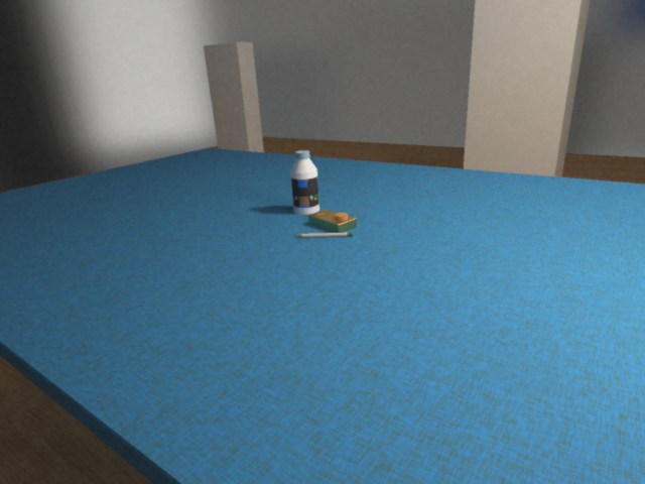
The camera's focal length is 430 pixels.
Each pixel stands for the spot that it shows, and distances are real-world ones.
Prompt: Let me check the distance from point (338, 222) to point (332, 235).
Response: about 3.6 cm

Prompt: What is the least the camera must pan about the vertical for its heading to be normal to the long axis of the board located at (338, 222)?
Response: about 49°

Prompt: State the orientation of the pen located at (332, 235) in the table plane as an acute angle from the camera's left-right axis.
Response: about 3°

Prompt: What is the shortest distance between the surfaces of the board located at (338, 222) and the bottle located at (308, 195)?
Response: about 4.8 cm

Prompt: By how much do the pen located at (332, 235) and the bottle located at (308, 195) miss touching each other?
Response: about 13.9 cm

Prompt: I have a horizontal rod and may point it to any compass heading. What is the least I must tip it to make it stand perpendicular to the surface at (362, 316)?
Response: about 90°

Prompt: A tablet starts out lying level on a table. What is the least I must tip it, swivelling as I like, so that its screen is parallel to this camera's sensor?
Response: about 68°

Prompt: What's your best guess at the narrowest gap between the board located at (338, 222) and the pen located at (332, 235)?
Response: about 0.9 cm

